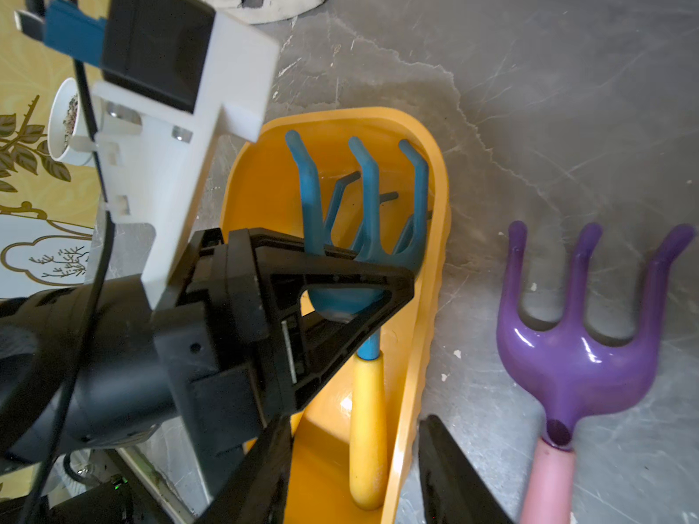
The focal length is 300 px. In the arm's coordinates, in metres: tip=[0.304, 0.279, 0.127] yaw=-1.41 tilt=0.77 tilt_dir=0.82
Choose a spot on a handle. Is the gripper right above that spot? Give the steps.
Handle: pixel (368, 424)
Going straight down, the gripper lands at: (413, 386)
Offset right in the picture ≈ -0.033 m
Offset up in the picture ≈ -0.028 m
Picture right, in the arm's axes = (cos(yaw), sin(yaw)) = (cos(-1.41), sin(-1.41)) = (0.160, -0.987)
Picture up, in the arm's axes = (-sin(yaw), cos(yaw)) = (0.987, 0.160)
Move = offset right * picture right + offset up * picture up = -0.033 * (0.160, -0.987) + (-0.028) * (0.987, 0.160) = (-0.033, 0.028) m
New position = tip + move = (0.304, 0.279) + (-0.033, 0.028) = (0.271, 0.307) m
Length of the move = sqrt((-0.033)^2 + 0.028^2) = 0.043 m
Lined up (within 0.02 m)? 0.043 >= 0.02, so no
